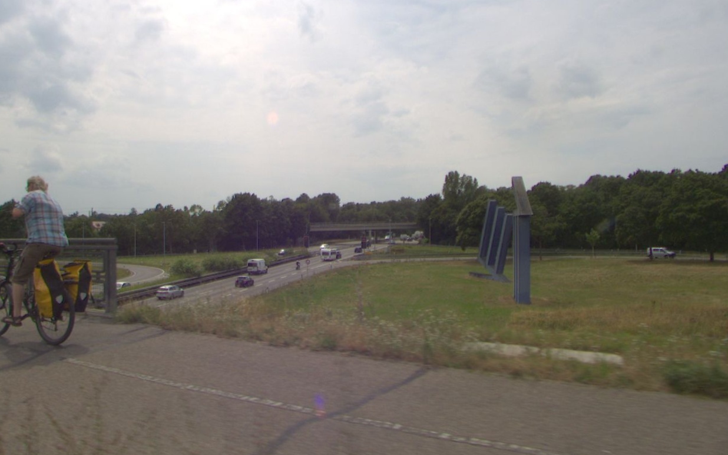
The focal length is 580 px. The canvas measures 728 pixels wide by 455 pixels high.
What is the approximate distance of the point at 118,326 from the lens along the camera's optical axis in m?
7.29

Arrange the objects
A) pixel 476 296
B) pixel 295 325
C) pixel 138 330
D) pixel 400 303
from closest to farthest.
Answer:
1. pixel 138 330
2. pixel 295 325
3. pixel 400 303
4. pixel 476 296

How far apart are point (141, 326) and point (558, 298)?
233ft

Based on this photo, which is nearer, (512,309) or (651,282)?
(512,309)

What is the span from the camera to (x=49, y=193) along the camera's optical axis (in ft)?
20.4

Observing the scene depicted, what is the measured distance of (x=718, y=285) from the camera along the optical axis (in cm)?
6985

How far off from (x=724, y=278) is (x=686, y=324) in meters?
45.3

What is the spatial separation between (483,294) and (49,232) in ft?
242

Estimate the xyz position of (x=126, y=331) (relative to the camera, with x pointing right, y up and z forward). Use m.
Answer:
(-3.01, -1.27, 7.01)

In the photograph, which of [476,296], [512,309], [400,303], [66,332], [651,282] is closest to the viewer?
[66,332]

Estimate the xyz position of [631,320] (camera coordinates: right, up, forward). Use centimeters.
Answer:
(1820, -616, 4286)

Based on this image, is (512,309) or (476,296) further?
(476,296)

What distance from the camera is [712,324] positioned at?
122ft

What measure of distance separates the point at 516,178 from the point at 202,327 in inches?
2827

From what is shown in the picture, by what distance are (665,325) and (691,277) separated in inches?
1923

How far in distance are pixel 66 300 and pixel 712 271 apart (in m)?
94.3

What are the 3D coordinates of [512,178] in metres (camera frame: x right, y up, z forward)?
(18.19, 6.03, 75.77)

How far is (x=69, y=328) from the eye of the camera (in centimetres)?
598

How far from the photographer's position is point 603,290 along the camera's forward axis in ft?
253

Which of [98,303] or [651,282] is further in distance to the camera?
[651,282]

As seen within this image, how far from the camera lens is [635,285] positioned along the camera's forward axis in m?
78.3

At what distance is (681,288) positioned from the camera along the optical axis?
71.2m

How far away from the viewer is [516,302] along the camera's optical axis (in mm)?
70233
